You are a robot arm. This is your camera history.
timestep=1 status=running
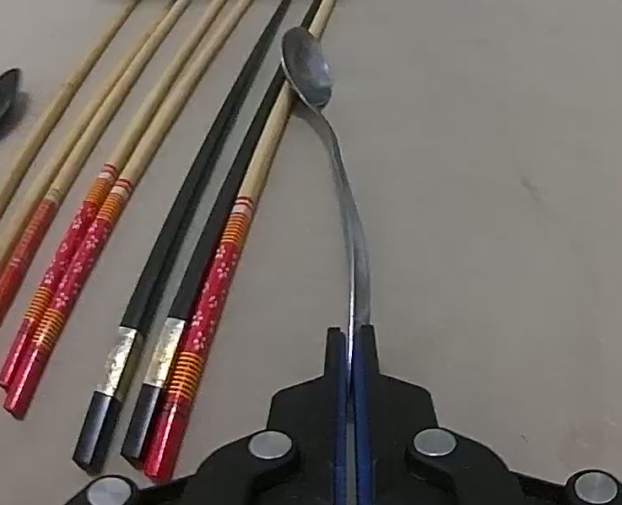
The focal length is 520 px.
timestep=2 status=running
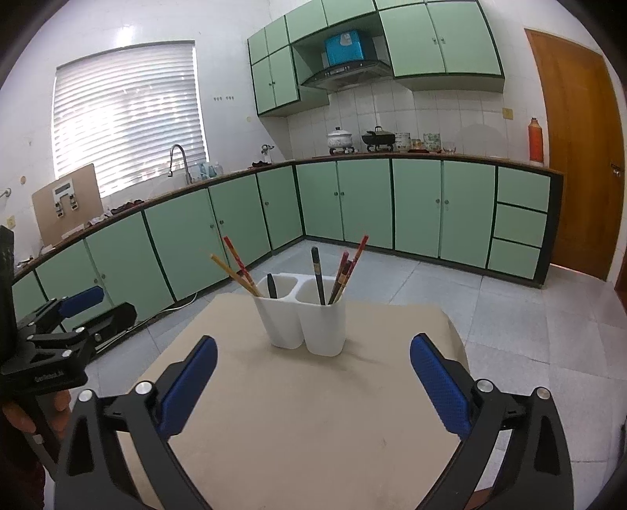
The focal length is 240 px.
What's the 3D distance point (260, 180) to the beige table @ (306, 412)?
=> ~185.2 cm
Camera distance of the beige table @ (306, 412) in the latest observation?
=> ~30.6 cm
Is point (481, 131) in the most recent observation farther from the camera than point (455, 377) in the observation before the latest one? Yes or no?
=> Yes
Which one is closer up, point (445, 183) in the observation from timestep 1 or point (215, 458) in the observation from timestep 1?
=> Point (215, 458) in the observation from timestep 1
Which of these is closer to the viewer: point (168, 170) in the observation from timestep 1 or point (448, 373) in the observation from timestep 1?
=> Point (448, 373) in the observation from timestep 1
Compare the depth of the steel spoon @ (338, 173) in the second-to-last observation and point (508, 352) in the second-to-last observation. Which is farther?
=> The steel spoon @ (338, 173) in the second-to-last observation
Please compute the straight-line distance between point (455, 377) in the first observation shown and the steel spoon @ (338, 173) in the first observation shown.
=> ~7.9 cm
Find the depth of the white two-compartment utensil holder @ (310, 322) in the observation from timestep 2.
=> ~37.2 cm
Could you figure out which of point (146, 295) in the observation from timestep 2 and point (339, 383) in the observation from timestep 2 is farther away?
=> Point (146, 295) in the observation from timestep 2
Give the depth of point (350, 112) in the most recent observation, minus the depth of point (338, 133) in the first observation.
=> 184.8 cm
